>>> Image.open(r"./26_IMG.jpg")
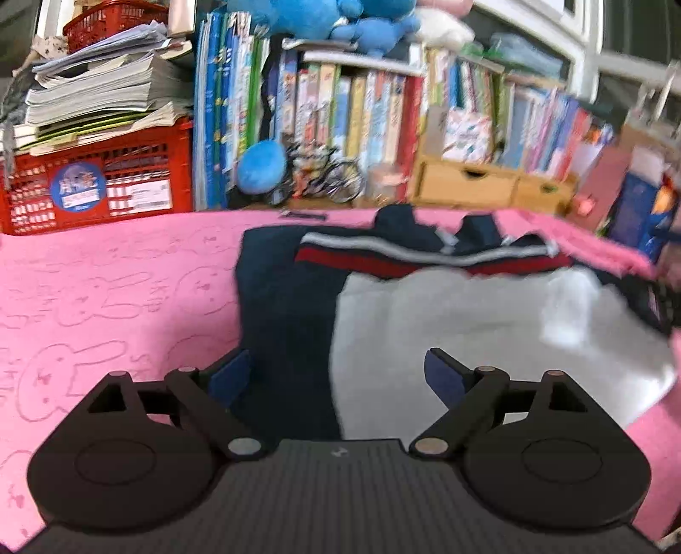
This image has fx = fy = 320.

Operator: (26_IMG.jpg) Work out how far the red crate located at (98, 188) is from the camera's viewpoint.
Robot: 0.332 m
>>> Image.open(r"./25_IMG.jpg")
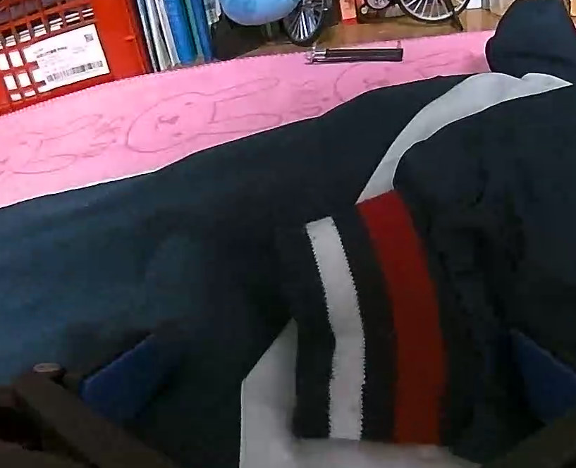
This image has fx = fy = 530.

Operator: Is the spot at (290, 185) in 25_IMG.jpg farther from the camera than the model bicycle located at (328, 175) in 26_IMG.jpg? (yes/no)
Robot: No
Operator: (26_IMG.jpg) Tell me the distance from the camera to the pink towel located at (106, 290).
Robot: 0.239 m
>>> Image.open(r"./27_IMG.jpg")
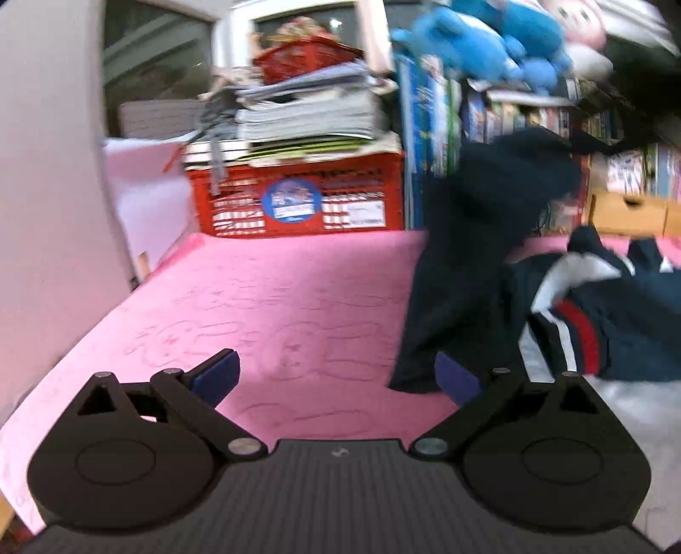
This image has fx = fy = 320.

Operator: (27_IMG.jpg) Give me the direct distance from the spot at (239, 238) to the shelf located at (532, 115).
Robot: 0.567 m
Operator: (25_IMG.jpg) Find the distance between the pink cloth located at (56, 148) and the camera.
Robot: 0.312 m
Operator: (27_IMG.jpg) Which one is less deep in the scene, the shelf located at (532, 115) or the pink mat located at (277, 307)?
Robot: The pink mat
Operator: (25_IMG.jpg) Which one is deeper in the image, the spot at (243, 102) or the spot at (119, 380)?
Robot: The spot at (243, 102)
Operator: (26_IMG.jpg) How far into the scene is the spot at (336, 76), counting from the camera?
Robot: 0.410 m
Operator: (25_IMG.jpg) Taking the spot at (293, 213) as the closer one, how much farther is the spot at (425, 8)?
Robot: 0.206 m
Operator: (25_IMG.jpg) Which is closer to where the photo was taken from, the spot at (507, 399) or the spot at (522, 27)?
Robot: The spot at (507, 399)
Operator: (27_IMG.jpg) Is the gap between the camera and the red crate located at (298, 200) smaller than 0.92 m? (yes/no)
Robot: Yes
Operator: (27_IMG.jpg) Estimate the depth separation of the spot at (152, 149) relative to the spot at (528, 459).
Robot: 0.342 m
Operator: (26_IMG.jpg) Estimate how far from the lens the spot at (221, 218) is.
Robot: 0.394 m
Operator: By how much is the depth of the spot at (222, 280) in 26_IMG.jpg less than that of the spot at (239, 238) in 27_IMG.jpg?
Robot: 0.261 m
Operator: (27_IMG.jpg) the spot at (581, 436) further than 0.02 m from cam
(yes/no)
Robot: Yes
